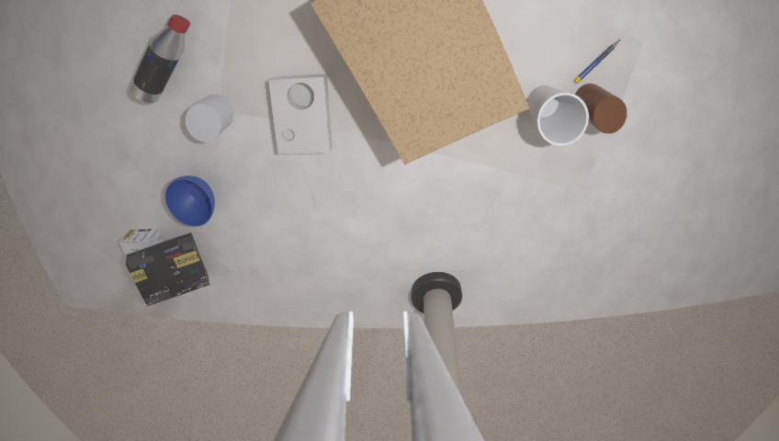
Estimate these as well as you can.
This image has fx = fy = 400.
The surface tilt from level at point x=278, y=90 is 0 degrees.
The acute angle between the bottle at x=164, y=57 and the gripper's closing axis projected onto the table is 51 degrees.
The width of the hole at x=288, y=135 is 0.7 inches.
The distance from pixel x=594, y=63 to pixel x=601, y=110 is 3.2 inches.
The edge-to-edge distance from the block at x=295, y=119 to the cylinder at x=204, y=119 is 2.7 inches.
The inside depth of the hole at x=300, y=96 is 0.7 inches.
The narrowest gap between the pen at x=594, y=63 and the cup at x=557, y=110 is 1.2 inches.
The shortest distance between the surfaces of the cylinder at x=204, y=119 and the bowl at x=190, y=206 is 2.7 inches.
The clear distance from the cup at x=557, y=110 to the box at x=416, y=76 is 0.7 inches.
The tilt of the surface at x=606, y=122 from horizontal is 0 degrees.
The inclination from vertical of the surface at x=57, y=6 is 90 degrees.
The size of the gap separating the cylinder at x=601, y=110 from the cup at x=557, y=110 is 0.5 inches.
